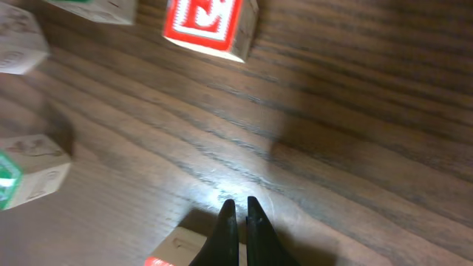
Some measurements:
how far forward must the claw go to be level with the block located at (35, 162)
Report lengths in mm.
44 millimeters.

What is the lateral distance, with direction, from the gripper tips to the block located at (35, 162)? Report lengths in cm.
Left: 11.4 centimeters.

